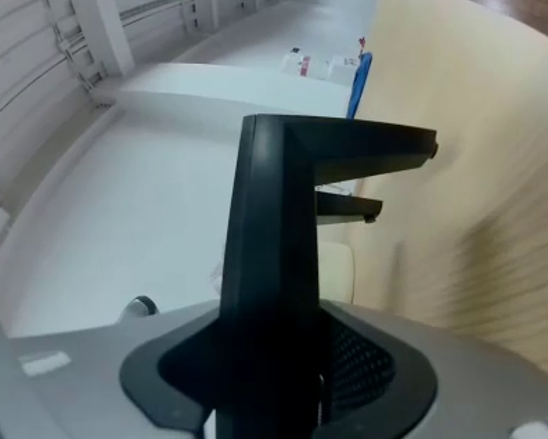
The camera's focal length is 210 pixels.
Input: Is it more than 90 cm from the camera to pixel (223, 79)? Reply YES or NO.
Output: YES
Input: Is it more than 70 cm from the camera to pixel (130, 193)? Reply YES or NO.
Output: YES
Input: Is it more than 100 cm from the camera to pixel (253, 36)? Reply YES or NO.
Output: YES
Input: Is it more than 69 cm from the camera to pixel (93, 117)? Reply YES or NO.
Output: YES
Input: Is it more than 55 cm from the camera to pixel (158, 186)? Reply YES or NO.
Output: YES
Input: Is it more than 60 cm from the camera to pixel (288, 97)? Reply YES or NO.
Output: YES
